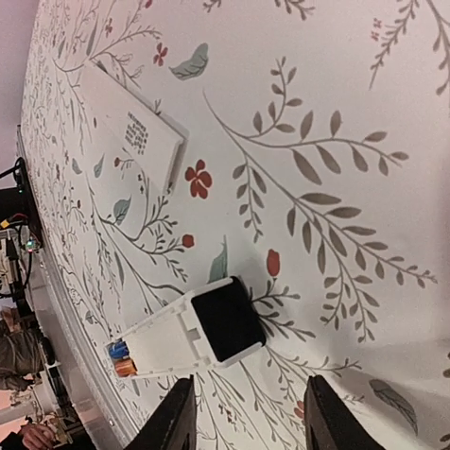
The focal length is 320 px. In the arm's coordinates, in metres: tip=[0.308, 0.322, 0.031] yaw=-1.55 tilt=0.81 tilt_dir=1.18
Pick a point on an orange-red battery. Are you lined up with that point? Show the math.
Orange-red battery: pixel (125, 366)
Going straight down, the gripper lands at: (293, 362)
Gap right in the image ≈ -0.109 m
Gap up in the image ≈ -0.044 m
Image right, in the arm's axes = (cos(yaw), sin(yaw)) = (cos(-1.55), sin(-1.55)) = (0.021, -1.000)
Image up, in the arm's axes = (-sin(yaw), cos(yaw)) = (1.000, 0.021)
Move = gap right * image right + gap up * image up = -0.109 * (0.021, -1.000) + (-0.044) * (1.000, 0.021) = (-0.046, 0.108) m
Target = tip + move = (0.308, 0.322) + (-0.046, 0.108) = (0.262, 0.430) m
Distance to move = sqrt((-0.046)^2 + 0.108^2) = 0.117 m
Lined up (within 0.02 m)? 0.117 >= 0.02, so no
